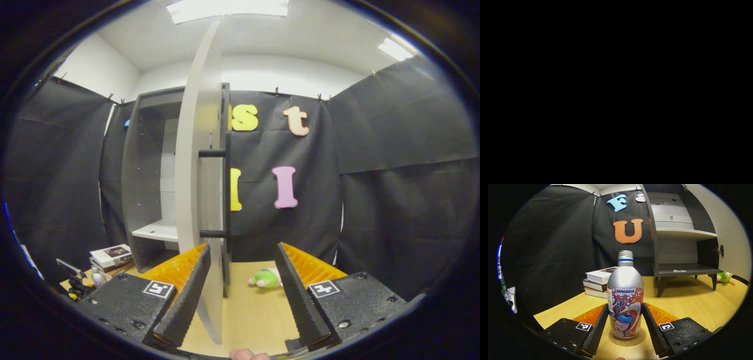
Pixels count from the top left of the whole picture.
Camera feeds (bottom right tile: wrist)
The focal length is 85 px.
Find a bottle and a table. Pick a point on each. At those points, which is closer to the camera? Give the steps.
Bottle: at (625, 295), depth: about 10.7 cm
Table: at (693, 303), depth: about 23.7 cm
Depths: 10.7 < 23.7
Answer: bottle
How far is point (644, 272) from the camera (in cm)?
71.8
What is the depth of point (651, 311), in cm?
10.7
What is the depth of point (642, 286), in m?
0.121
